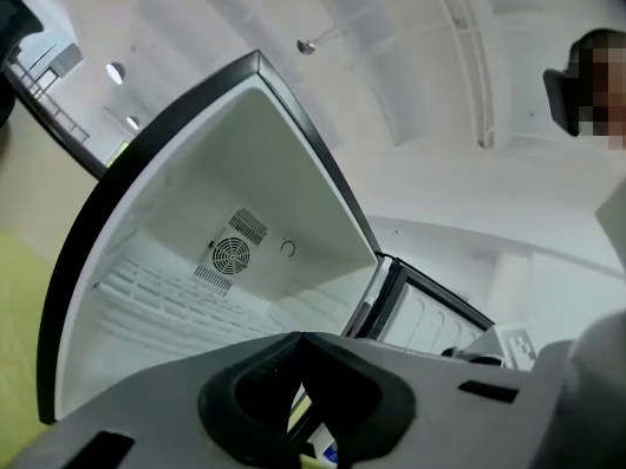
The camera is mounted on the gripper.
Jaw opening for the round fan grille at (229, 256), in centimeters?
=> 7.7 centimeters
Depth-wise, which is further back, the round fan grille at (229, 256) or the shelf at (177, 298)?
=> the round fan grille
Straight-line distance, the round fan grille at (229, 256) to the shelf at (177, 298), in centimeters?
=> 15.0 centimeters
